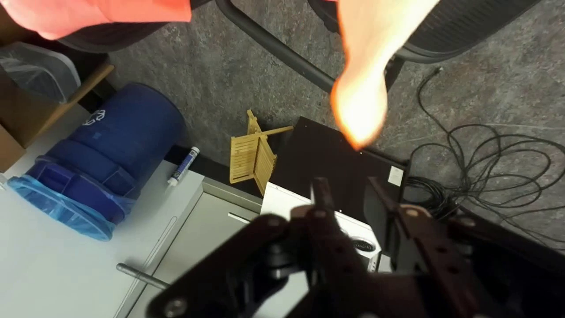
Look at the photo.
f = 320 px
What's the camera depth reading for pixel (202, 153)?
2.41 m

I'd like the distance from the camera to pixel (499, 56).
1.08 m

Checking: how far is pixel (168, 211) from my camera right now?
2.34 m

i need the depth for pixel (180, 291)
0.09 m

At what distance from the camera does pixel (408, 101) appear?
1.35 m

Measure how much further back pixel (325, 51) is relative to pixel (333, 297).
1.26 m

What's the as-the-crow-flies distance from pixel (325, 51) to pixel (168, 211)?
1.64 m

